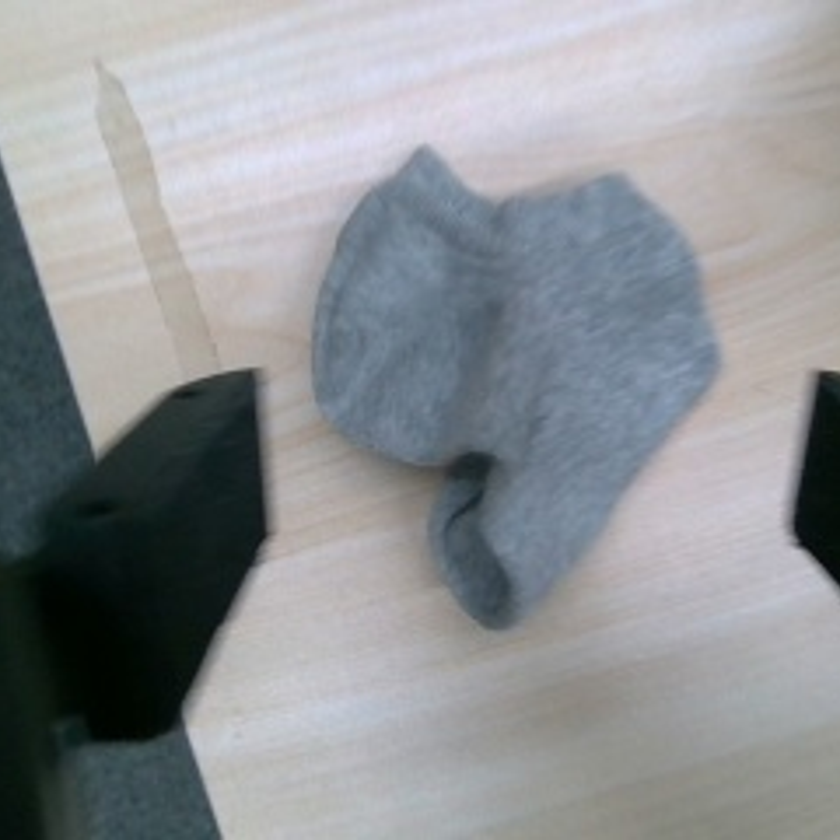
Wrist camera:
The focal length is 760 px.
| the light grey cotton sock at [516, 358] span across | 8.9 centimeters. |
| the light grey cotton sock at [516, 358] observed depth | 16.4 centimeters. |
